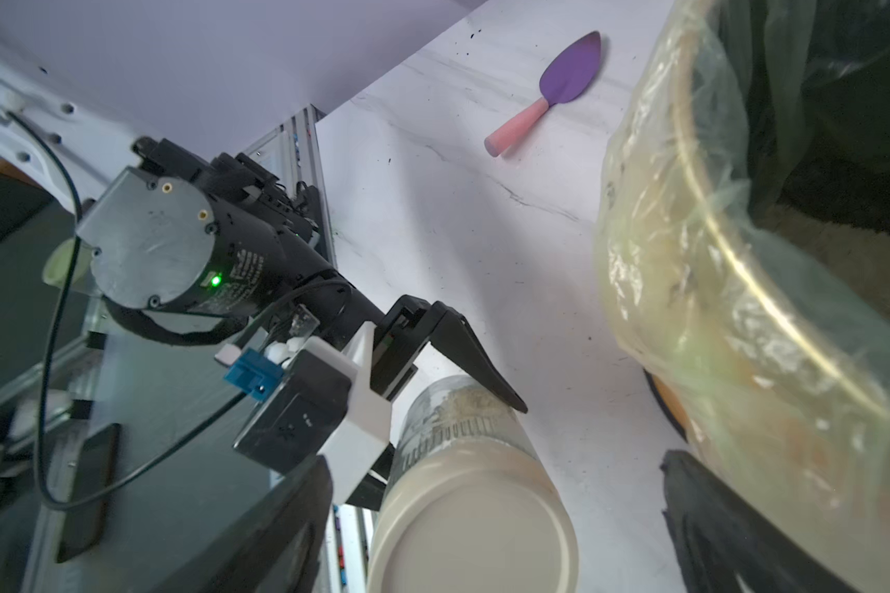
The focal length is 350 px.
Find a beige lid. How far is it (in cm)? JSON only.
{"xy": [476, 529], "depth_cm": 12.7}
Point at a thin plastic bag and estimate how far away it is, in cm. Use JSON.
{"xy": [847, 429], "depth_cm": 6.6}
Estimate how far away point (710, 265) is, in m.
0.084
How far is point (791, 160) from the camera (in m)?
0.232
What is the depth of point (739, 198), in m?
0.090
